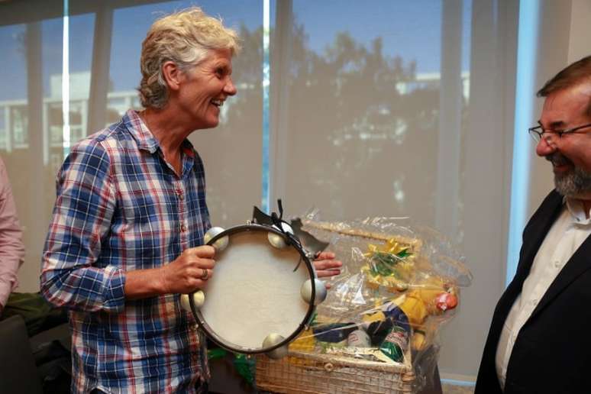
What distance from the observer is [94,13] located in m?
2.97

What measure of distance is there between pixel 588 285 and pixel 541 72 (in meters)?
1.42

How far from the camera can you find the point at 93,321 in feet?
3.54

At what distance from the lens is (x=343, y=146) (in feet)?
8.32

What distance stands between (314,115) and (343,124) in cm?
18

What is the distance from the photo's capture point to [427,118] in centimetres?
241

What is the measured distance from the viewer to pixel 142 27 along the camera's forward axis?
9.45ft

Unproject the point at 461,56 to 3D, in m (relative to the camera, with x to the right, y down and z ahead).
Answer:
(0.86, -0.73, 2.35)

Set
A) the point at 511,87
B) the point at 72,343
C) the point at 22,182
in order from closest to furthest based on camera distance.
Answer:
the point at 72,343 → the point at 511,87 → the point at 22,182

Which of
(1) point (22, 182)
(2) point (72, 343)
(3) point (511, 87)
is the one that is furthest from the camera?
(1) point (22, 182)

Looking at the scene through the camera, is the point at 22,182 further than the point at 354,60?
Yes

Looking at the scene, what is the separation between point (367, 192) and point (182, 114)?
1534 millimetres

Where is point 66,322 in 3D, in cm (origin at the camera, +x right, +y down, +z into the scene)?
(-105, 58, 207)

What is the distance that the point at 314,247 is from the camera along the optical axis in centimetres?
119

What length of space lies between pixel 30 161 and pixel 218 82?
2.64 metres

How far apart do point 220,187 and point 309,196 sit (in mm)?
559

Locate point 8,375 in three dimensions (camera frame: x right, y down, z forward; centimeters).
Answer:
(-85, 53, 134)

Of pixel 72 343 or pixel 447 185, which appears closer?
pixel 72 343

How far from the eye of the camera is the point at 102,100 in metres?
2.98

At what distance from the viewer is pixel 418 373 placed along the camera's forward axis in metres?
1.11

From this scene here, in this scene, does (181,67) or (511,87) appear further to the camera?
(511,87)

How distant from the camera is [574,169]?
1190 mm

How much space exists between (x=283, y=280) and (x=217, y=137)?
185cm
